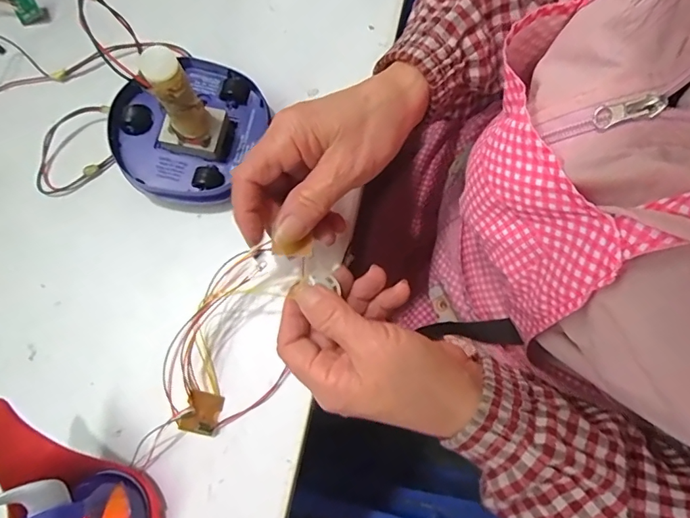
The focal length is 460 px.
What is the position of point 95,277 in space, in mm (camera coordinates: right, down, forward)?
(-181, 14, 335)

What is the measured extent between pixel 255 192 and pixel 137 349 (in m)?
0.151

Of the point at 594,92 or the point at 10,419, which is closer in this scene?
the point at 594,92

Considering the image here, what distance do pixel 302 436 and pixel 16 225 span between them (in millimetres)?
260

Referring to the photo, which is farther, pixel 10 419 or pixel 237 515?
pixel 237 515

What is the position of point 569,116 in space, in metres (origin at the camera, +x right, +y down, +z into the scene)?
(0.104, -0.066, 0.213)

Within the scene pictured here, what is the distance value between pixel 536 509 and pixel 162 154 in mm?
324

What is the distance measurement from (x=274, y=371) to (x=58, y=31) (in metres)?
0.336

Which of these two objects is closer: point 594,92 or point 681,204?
point 681,204

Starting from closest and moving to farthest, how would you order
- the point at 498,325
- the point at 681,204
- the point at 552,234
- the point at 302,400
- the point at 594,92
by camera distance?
the point at 681,204 < the point at 594,92 < the point at 552,234 < the point at 302,400 < the point at 498,325

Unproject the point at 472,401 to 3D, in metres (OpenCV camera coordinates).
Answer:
(0.066, 0.074, 0.239)

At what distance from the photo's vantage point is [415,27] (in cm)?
29.1

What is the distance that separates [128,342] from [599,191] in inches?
12.01

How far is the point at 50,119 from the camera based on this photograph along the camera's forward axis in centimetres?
36.2

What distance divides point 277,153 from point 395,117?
7.1 cm

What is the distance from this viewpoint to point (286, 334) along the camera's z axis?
277 millimetres

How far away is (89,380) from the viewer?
314 mm

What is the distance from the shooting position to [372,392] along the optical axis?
0.245 metres

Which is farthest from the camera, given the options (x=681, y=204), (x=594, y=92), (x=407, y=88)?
(x=407, y=88)

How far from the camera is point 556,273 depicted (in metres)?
0.235

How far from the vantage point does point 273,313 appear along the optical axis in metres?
0.323

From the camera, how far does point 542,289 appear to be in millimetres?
251

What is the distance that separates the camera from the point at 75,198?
1.139 feet
